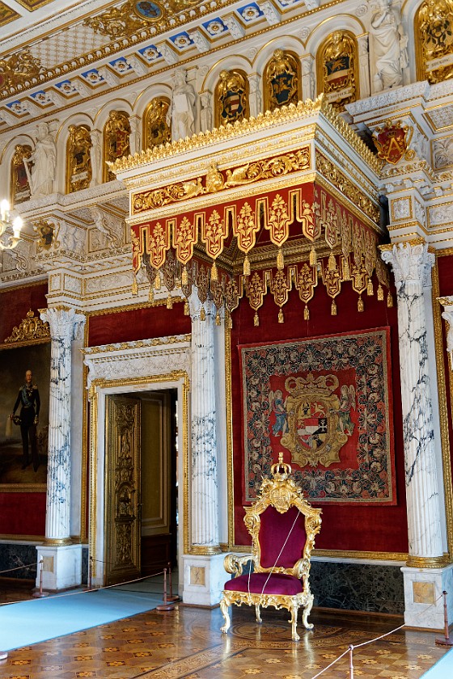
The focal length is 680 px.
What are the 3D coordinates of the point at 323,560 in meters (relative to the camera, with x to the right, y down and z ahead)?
(1.01, 2.30, 7.07)

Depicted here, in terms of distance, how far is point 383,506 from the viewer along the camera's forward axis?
686 cm

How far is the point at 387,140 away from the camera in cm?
666

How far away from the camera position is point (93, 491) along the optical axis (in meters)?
8.84

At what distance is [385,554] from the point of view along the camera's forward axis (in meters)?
6.79

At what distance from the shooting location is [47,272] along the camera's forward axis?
9.53 m

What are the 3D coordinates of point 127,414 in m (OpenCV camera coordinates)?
(-1.36, 1.03, 9.38)

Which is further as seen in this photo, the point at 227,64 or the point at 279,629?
the point at 227,64

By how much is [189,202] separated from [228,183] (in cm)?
39

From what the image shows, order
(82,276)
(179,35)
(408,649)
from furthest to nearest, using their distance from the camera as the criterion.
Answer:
(82,276) → (179,35) → (408,649)

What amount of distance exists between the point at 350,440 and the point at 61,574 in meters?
4.11

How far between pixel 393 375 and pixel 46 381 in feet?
16.3

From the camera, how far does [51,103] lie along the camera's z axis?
9.05m

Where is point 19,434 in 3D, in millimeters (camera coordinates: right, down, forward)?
(-2937, 1346, 9648)

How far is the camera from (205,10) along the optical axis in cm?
738

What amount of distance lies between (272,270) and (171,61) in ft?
9.26

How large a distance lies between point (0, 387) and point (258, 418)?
429 centimetres

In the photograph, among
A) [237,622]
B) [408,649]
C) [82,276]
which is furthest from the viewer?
[82,276]

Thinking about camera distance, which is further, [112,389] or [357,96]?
[112,389]

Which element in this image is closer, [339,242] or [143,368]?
[339,242]

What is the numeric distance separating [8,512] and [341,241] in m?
6.41

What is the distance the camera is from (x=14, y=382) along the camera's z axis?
984cm

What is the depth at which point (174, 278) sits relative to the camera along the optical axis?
6.73 m
